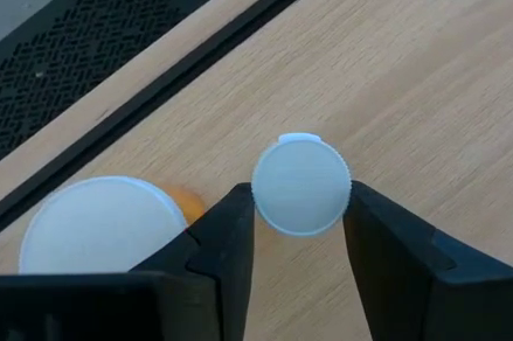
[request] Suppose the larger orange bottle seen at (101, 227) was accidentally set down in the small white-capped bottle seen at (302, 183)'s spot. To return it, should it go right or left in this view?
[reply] left
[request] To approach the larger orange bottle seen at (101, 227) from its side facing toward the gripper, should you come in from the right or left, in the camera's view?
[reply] right
